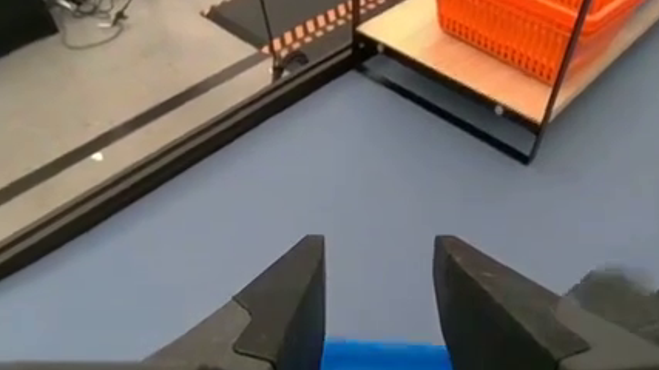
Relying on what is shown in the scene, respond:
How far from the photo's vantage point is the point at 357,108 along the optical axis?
1.544ft

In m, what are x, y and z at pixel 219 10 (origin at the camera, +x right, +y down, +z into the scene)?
(-0.510, -0.816, 2.310)

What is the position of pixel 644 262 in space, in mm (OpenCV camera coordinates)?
(222, 55, 347)

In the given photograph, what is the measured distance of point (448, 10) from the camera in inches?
17.33

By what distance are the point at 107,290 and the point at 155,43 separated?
2.016 m

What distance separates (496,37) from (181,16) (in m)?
2.152

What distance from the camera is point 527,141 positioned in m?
0.431

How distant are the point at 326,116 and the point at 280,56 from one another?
1629 mm

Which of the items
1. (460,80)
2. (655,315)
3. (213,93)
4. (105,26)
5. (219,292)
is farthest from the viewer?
(105,26)

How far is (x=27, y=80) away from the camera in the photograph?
201.1cm

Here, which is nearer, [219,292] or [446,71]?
[219,292]

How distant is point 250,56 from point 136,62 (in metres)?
0.477

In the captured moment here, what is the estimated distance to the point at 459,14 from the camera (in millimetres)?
434

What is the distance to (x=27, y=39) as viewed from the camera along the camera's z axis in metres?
2.185

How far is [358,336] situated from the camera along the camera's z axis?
12.64 inches

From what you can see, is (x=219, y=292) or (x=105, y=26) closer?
(x=219, y=292)

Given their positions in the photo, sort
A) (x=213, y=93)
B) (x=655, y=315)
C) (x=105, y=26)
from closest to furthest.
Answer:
(x=655, y=315) → (x=213, y=93) → (x=105, y=26)

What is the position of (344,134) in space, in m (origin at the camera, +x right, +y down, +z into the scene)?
(0.014, -0.045, 0.448)

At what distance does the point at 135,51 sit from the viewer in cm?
212.3

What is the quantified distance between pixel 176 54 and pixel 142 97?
0.952 feet

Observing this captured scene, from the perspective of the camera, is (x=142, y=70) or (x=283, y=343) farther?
(x=142, y=70)

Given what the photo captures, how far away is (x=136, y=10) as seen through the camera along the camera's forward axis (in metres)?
2.356

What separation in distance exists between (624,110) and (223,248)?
1.249 feet
